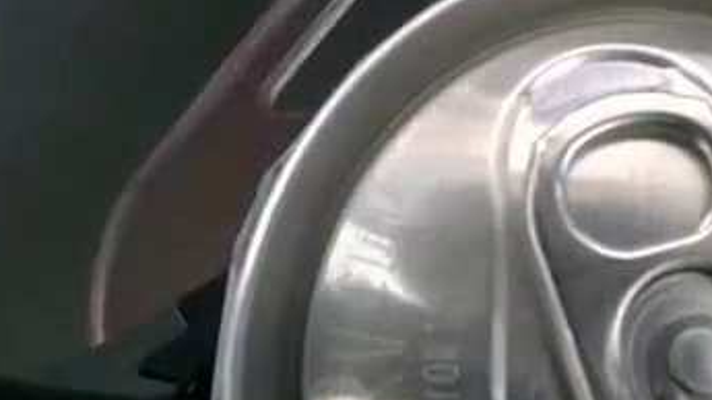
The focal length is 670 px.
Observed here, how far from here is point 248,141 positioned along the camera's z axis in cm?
23.4

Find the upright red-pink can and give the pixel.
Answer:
(634, 236)

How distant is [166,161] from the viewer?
0.239 metres

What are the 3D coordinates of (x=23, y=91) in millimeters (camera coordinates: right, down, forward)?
(-116, -39, 258)

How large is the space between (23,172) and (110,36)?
0.055 metres

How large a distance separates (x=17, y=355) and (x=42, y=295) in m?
0.019

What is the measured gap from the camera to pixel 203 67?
244 mm

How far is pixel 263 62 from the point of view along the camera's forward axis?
239mm

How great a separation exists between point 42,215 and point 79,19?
7.3 cm

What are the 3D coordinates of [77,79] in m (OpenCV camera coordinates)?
(-0.097, -0.044, 0.255)

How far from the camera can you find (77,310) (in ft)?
0.771

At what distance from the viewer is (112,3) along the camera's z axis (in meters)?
0.260

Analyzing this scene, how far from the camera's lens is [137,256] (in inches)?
9.25

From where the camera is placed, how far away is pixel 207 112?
0.786 feet

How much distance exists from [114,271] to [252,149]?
2.29 inches
